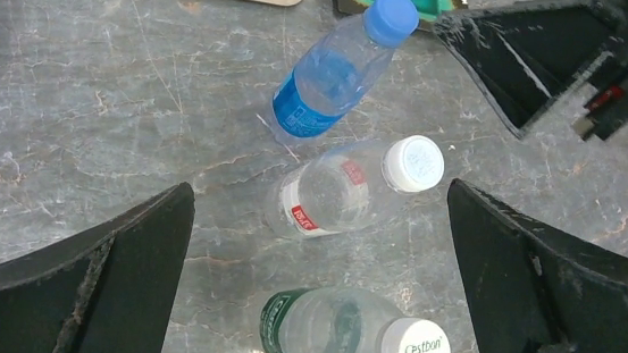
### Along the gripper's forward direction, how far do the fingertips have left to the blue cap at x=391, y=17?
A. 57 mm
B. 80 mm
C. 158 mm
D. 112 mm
C

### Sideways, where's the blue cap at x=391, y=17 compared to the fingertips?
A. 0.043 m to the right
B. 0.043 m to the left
A

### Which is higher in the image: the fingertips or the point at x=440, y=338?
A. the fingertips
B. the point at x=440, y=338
A

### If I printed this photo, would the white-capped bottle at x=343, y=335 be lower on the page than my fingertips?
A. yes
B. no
A

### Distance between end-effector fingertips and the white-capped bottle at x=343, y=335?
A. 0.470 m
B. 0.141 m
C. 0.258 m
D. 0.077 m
B

